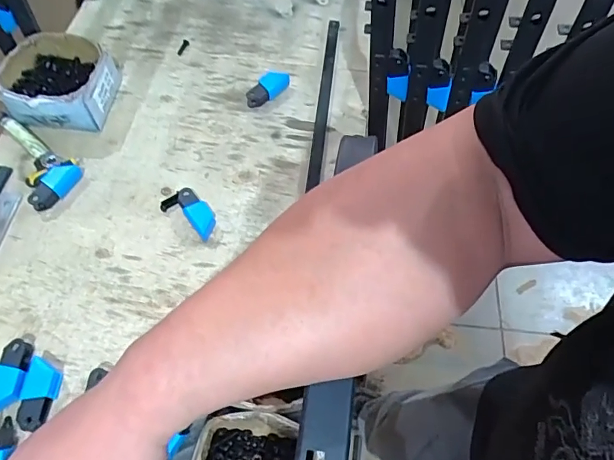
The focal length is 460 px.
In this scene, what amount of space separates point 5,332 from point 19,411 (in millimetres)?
131

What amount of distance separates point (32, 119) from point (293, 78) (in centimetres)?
49.4

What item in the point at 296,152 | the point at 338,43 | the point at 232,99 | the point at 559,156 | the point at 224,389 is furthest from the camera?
the point at 338,43

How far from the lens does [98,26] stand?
3.504ft

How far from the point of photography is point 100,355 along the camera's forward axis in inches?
24.35

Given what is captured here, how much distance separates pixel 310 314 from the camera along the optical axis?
234 millimetres

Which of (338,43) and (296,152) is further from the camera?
(338,43)

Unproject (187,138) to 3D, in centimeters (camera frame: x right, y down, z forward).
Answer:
(-22.2, -17.0, 84.4)

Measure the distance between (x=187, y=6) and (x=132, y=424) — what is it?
1.177 meters

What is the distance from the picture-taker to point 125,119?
2.872ft

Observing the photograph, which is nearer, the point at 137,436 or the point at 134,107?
the point at 137,436

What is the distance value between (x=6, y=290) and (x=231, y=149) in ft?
1.364

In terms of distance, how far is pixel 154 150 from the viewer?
2.716ft

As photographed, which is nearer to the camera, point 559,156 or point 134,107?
point 559,156

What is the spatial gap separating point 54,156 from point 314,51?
0.573 meters

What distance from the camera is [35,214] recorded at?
0.743m

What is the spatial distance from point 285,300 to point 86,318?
0.517m

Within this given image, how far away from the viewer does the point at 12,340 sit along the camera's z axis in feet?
1.994

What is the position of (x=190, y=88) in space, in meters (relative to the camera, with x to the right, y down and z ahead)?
(-0.238, -0.289, 0.933)

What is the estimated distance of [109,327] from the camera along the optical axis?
2.101 ft

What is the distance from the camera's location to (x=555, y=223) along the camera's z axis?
22.9cm

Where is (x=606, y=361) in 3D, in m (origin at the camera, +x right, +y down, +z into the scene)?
(0.172, 0.076, 0.261)

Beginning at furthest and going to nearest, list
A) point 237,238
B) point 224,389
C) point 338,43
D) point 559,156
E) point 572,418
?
point 338,43 → point 237,238 → point 572,418 → point 224,389 → point 559,156
